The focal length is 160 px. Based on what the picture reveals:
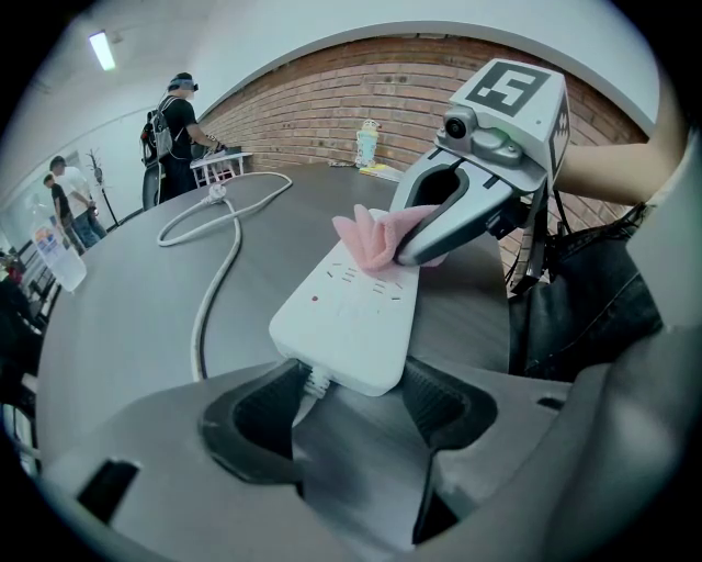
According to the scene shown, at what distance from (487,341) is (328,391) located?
14.8 cm

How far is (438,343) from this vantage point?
4.91 inches

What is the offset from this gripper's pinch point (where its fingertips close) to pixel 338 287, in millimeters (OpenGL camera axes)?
(-18, 48, -8)

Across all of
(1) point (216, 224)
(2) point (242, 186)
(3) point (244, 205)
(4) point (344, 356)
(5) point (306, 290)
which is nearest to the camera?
(4) point (344, 356)

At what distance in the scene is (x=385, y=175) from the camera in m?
0.58

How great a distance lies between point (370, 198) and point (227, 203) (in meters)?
0.31

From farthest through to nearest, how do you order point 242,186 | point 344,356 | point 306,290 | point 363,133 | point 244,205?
1. point 363,133
2. point 242,186
3. point 244,205
4. point 306,290
5. point 344,356

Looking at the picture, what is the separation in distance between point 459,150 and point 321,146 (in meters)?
1.11

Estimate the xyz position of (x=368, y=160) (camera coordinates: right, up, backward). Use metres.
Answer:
(0.068, 0.541, -0.664)

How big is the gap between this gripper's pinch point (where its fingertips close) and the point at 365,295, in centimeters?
4.2

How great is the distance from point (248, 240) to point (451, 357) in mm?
261

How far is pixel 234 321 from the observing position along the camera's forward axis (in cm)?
11.7

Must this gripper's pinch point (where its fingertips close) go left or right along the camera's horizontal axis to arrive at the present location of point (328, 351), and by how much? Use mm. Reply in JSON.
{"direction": "left", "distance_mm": 21}

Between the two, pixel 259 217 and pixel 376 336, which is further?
pixel 259 217

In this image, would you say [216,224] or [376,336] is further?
[216,224]

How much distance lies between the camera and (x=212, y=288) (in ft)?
0.43

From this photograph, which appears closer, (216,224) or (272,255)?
(272,255)

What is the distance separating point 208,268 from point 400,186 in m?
0.22

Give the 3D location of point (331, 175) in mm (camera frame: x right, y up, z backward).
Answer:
(-74, 365, -525)

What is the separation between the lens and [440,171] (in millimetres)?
119

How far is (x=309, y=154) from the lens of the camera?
96.5 centimetres

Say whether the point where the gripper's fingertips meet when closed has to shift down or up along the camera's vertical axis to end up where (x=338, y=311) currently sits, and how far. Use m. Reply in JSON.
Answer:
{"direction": "up", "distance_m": 0.033}

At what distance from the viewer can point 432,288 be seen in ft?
0.56

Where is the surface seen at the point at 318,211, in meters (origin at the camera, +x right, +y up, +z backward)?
(-0.061, 0.121, -0.282)

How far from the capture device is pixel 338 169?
619mm

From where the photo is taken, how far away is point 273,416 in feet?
0.18

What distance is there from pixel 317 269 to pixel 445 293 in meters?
0.14
